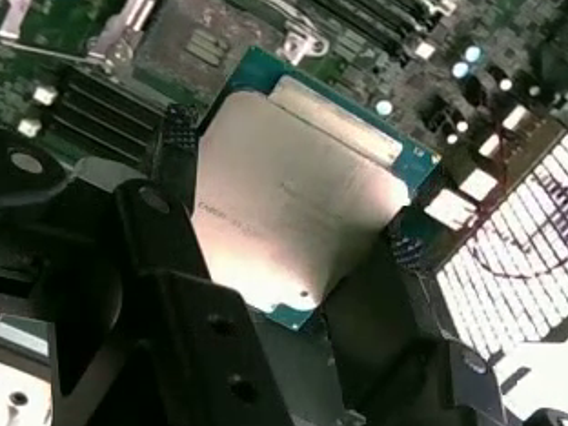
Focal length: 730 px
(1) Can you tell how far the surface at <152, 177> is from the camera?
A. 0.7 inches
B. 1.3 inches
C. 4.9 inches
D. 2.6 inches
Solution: C. 4.9 inches
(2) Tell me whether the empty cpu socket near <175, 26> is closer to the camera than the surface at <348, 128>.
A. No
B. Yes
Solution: A. No
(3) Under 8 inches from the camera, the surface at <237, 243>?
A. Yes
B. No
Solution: A. Yes
